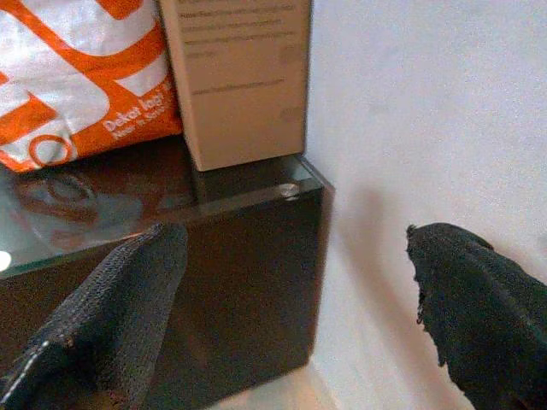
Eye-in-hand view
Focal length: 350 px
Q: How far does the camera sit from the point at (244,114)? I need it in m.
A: I'd estimate 0.478 m.
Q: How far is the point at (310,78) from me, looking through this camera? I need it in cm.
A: I'd estimate 47.6 cm.
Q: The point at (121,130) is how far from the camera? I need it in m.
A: 0.530 m or so.
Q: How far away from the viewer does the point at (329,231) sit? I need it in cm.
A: It's roughly 54.7 cm from the lens.
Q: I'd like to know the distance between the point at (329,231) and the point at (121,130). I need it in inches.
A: 14.1 in
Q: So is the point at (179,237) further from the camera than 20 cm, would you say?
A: No.
